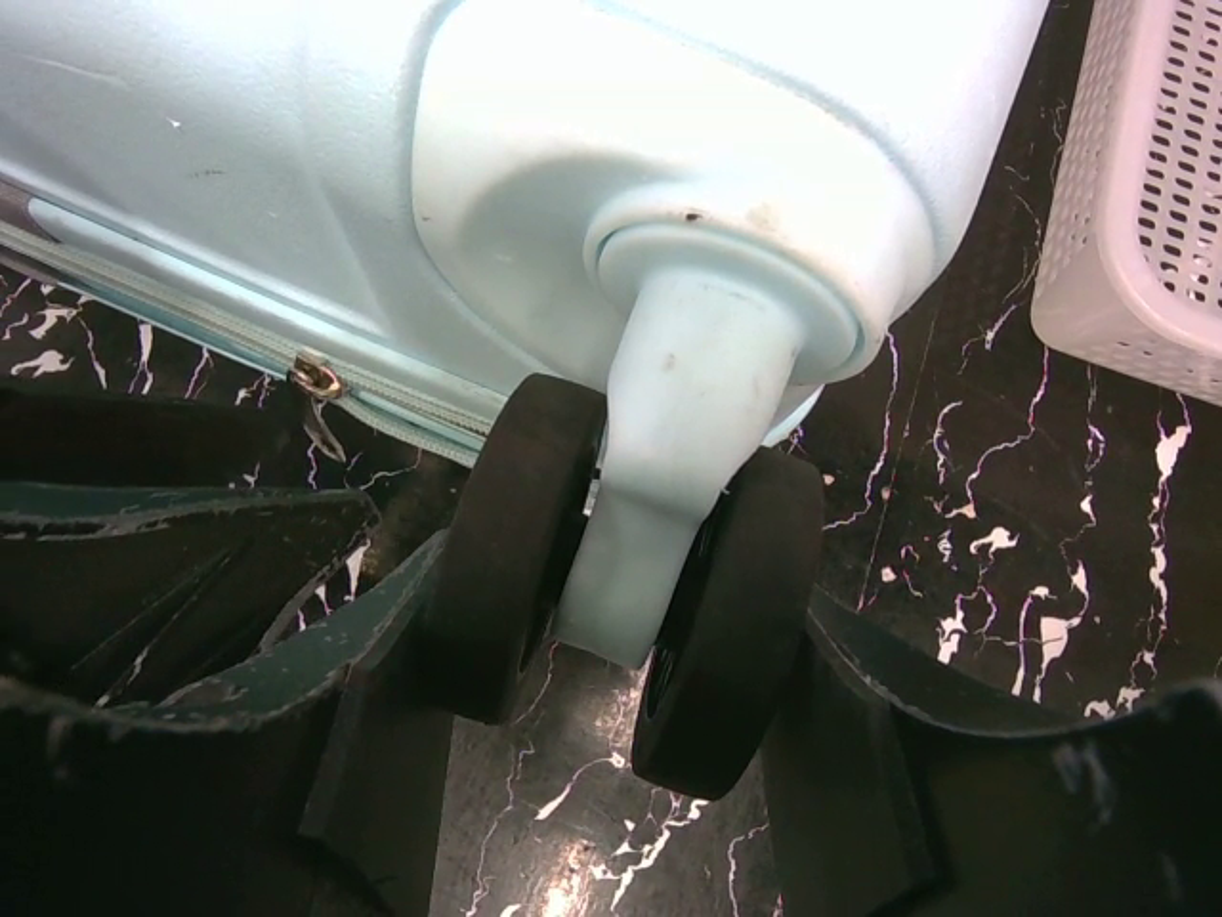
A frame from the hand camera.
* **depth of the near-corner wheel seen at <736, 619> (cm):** 10.1
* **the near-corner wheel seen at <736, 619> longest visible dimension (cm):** 5.1
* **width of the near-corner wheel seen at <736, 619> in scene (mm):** 19
